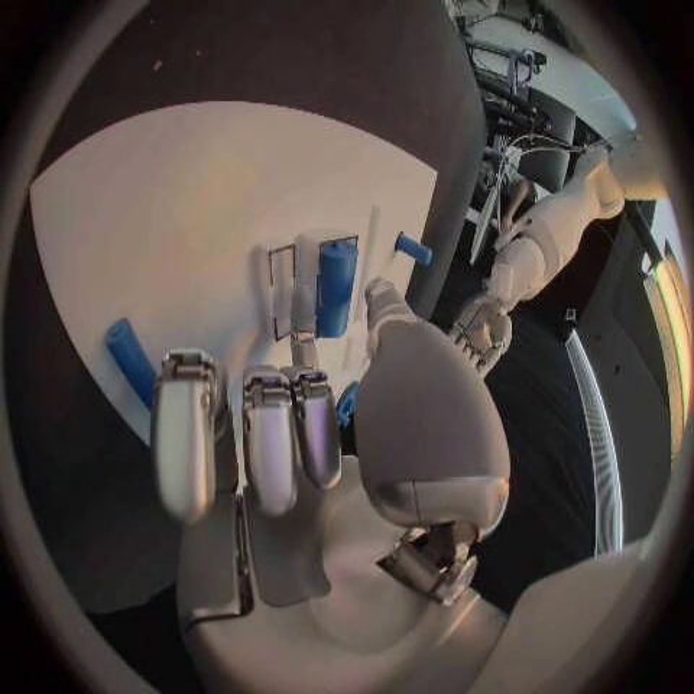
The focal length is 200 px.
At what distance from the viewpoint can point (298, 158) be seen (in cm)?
9.8

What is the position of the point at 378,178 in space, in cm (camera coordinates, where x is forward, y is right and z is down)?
(15.8, 3.3, -12.8)

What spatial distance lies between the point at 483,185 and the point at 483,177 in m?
0.061

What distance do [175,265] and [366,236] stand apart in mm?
164

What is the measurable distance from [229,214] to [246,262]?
0.087 feet

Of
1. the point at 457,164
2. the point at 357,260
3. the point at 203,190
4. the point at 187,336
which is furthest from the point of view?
the point at 457,164

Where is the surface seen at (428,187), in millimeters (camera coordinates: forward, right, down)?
(240, 128, -192)

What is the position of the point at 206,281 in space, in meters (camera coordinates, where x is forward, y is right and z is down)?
(0.091, -0.077, -0.029)

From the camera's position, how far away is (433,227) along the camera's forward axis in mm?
326

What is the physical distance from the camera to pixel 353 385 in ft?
1.110

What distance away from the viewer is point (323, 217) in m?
0.135

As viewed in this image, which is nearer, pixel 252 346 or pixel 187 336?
pixel 187 336

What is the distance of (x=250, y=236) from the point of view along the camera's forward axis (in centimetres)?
10.1

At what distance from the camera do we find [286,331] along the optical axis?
0.144 meters

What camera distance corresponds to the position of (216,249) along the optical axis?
0.088 metres

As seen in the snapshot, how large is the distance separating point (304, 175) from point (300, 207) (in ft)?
0.058

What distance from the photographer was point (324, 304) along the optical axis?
0.473 ft

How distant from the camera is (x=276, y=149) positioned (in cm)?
8.6

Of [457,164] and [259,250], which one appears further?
[457,164]

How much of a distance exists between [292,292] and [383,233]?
0.436 ft

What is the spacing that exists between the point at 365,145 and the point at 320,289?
4.21 inches

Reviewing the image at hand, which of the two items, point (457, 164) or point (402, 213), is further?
point (457, 164)

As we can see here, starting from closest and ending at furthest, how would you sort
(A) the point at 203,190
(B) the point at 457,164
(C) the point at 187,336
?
(A) the point at 203,190 < (C) the point at 187,336 < (B) the point at 457,164
